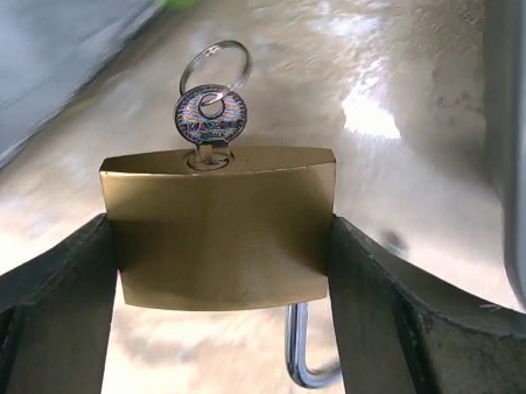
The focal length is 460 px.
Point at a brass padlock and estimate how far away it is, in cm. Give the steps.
Location: (223, 227)
Opposite edges: (105, 202), (332, 193)
Size in the image = √((332 - 105)² + (202 - 193)²) = 227 px
Physical size ≈ 6.6 cm
Depth = focal length × physical size / size in the image = 460 × 6.6 / 227 = 13.4 cm
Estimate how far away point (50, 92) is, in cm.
10.9
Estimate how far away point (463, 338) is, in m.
0.06
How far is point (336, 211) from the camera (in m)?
0.18
